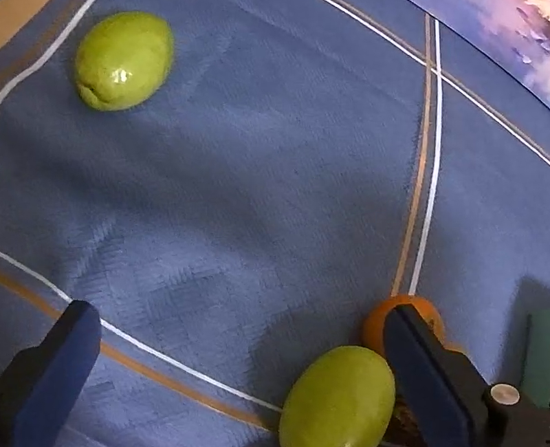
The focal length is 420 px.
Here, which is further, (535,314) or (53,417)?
(535,314)

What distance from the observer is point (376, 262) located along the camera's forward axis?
7.47 inches

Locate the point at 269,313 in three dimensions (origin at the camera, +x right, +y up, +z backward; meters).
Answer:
(-0.002, -0.036, -0.163)

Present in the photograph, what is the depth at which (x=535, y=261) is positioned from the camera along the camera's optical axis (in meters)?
0.238

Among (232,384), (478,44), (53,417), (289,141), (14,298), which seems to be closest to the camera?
(53,417)

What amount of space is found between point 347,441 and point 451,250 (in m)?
0.121

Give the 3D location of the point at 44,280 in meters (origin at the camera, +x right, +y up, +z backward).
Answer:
(-0.081, -0.022, -0.133)

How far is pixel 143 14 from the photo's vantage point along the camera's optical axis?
0.499ft

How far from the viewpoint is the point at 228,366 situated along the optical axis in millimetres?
151

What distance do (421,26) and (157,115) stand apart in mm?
214

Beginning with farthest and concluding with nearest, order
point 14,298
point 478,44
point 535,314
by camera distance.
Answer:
point 478,44 > point 535,314 > point 14,298

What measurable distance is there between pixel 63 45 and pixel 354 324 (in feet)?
0.587

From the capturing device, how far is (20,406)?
61 millimetres

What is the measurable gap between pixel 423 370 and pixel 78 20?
19.7cm

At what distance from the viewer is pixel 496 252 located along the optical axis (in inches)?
8.84

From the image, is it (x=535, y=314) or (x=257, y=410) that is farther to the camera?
(x=535, y=314)

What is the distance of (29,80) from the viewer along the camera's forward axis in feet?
0.490

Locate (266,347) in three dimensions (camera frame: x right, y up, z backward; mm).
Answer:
(-3, -48, -159)

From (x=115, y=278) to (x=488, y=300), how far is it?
191 millimetres

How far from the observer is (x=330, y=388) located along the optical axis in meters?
0.135

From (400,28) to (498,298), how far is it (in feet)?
0.611

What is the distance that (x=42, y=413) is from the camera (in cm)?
6.8
